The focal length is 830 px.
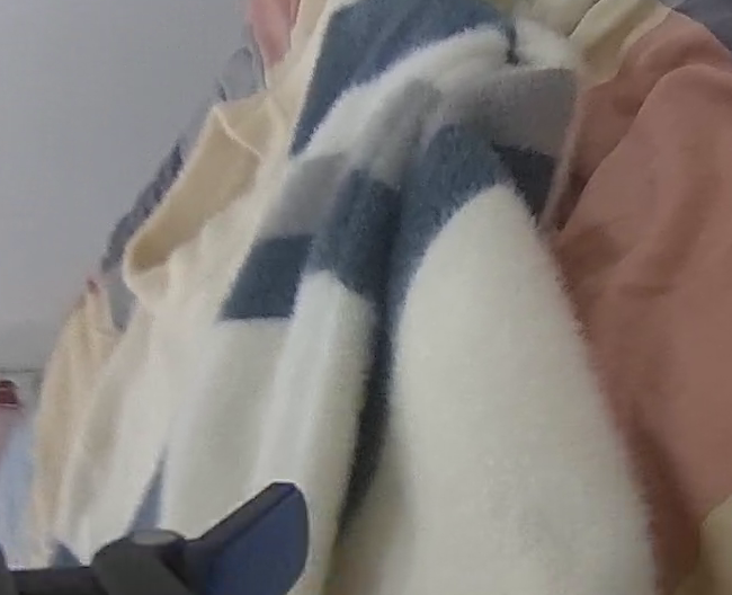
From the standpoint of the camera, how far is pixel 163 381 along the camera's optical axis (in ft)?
1.762

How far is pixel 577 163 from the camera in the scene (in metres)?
0.275

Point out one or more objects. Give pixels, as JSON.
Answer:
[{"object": "sweater", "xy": [502, 458]}]

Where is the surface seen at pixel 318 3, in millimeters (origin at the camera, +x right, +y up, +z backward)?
(-41, 219, -601)

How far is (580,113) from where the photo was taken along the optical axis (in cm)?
27.5

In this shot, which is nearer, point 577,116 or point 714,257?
point 714,257

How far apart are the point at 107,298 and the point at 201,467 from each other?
54.5 centimetres

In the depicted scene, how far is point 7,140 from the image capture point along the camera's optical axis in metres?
1.637

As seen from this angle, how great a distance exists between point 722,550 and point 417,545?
0.288 feet

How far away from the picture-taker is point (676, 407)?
0.659 feet

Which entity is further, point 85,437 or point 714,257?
point 85,437

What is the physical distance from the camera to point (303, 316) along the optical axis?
11.27 inches

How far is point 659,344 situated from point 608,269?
0.034 metres

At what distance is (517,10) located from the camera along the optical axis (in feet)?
1.142

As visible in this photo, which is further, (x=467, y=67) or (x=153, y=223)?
(x=153, y=223)

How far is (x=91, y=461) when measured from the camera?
592 millimetres

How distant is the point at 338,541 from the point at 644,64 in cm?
18.9

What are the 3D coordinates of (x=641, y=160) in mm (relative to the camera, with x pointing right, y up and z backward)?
(85, 43, -248)
